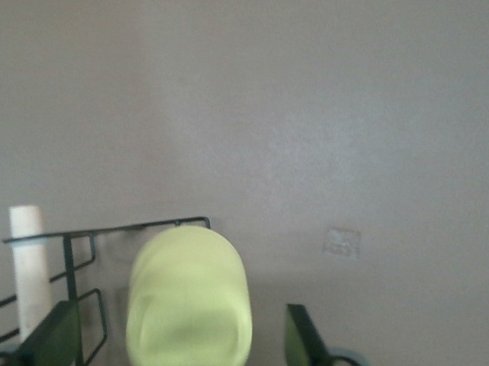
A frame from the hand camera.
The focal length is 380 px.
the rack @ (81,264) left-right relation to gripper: Left.
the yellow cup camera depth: 6 inches.
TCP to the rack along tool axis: 7 inches.
